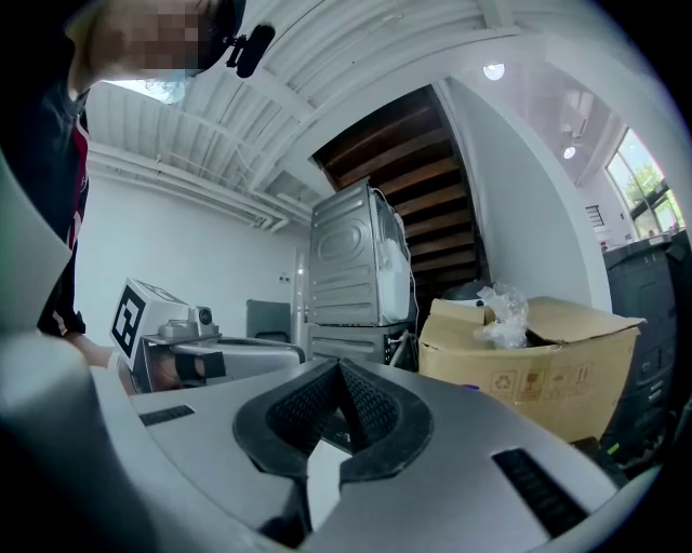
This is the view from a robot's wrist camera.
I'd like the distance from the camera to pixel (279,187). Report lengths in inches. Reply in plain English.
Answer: The depth of pixel (279,187) is 74.4 in.
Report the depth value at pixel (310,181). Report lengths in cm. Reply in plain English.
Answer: The camera is separated from pixel (310,181) by 162.6 cm.
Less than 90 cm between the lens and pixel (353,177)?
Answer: no
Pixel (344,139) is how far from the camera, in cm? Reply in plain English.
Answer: The camera is separated from pixel (344,139) by 135.1 cm.
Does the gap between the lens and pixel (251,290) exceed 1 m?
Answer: yes
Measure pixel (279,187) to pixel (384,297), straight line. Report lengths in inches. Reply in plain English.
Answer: The vector from pixel (279,187) to pixel (384,297) has a length of 78.7 in.
